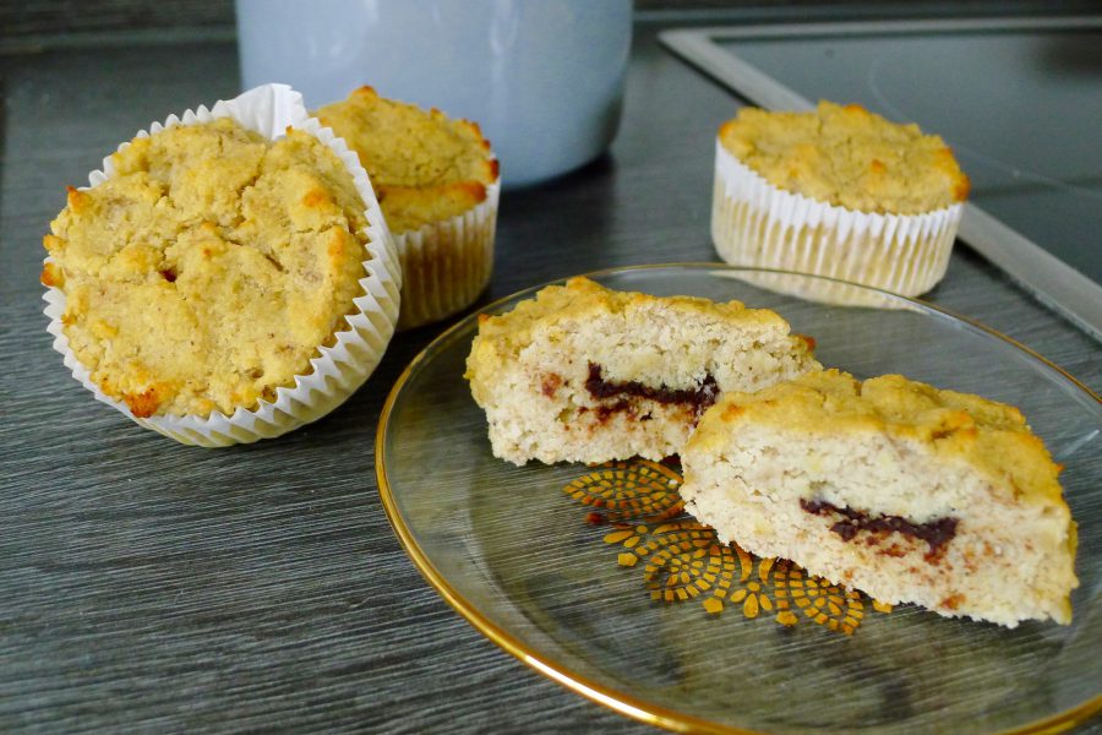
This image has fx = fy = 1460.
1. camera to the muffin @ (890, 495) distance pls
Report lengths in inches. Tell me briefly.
Looking through the camera, the muffin @ (890, 495) is about 10.0 in away.
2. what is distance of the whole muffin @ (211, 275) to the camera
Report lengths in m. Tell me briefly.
Measured from the camera, the whole muffin @ (211, 275) is 0.276 m away.
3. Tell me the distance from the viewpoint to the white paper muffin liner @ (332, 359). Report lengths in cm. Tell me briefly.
The camera is separated from the white paper muffin liner @ (332, 359) by 27.9 cm.
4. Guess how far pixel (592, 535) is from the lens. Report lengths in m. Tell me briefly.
Pixel (592, 535) has a depth from the camera of 0.270 m.
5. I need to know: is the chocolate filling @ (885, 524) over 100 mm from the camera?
Yes
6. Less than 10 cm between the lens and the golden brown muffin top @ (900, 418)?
No
